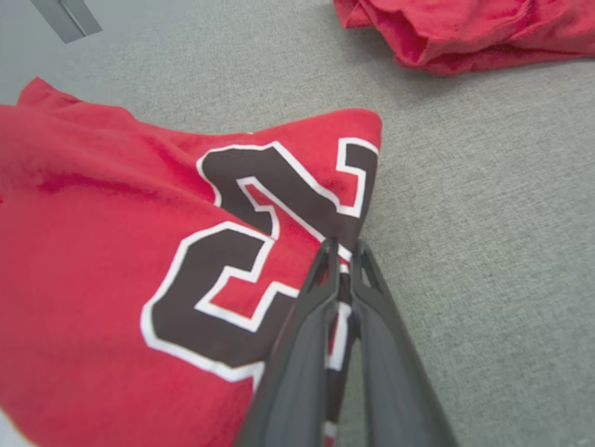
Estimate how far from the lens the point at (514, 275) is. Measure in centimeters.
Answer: About 10.1 cm
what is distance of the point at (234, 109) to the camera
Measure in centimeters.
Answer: About 18.7 cm
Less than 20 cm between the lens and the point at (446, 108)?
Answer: Yes
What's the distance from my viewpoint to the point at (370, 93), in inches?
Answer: About 6.9 in
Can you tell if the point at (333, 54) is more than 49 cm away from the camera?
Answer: No
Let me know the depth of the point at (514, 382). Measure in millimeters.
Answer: About 86 mm
